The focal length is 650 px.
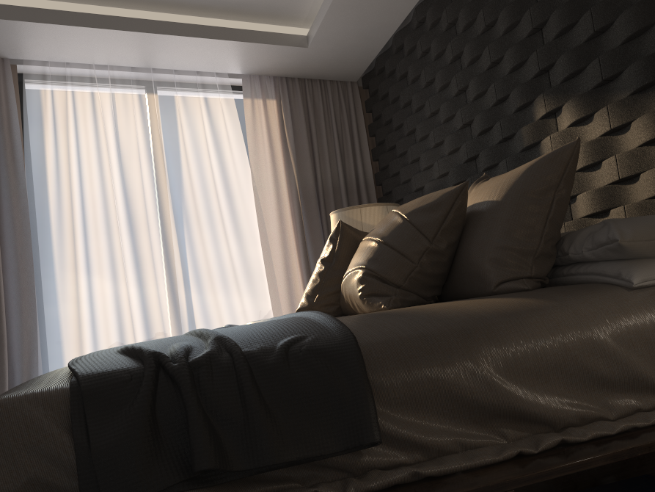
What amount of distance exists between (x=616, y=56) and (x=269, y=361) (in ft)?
6.04

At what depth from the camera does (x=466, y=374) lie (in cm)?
144

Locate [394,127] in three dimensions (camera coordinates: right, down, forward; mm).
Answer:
(484, -850, 4604)

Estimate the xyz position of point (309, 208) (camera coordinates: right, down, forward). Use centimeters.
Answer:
(-14, -29, 499)

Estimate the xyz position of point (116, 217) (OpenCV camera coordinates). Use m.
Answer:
(-1.37, -0.19, 4.45)

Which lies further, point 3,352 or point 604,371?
point 3,352

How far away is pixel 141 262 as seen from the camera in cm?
447

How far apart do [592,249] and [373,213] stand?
1910 mm

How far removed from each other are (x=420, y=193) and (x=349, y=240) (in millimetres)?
1955

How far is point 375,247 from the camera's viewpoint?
7.29ft

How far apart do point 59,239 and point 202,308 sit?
100cm

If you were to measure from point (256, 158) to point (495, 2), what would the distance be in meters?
2.28

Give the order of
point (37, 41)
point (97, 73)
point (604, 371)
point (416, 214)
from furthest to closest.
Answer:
point (97, 73) > point (37, 41) > point (416, 214) > point (604, 371)

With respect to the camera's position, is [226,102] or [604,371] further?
[226,102]

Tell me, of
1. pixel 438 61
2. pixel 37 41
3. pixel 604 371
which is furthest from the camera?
pixel 37 41

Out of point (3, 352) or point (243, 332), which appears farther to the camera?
point (3, 352)

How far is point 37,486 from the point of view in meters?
1.21

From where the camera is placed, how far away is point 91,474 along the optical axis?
1209mm

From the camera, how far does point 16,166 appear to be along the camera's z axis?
4267 millimetres

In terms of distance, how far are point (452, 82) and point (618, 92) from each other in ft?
4.60

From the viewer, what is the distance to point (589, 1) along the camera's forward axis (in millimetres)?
2505

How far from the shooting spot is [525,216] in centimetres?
202

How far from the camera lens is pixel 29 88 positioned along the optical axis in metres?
4.40
